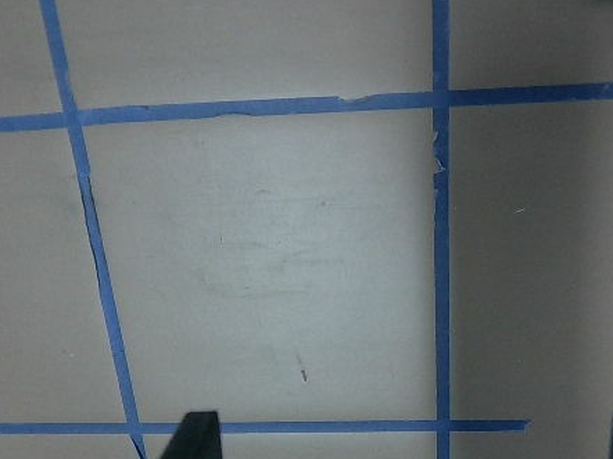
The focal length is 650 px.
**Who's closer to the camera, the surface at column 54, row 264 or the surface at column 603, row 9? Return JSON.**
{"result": "surface at column 603, row 9"}

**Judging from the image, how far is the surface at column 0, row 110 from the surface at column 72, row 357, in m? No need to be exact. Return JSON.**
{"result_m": 0.18}

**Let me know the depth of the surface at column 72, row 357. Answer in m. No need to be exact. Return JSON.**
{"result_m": 0.50}

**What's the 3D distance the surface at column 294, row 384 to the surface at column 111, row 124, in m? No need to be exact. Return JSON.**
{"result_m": 0.22}

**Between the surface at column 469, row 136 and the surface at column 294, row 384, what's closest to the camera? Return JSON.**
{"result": "surface at column 469, row 136"}

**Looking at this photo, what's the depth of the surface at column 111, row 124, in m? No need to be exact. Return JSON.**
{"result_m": 0.44}

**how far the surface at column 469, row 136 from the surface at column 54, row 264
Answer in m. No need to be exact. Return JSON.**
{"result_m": 0.30}

